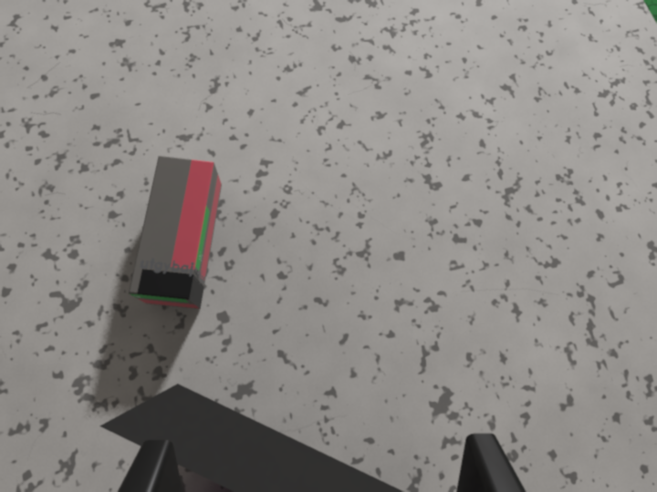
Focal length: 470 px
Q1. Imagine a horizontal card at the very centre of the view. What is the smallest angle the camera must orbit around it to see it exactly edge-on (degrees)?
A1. 73°.

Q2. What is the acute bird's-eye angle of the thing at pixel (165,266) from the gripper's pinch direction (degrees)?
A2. 84°.

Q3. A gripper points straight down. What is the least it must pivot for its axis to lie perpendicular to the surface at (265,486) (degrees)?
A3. 79°.

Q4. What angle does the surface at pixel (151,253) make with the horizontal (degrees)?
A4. 0°.

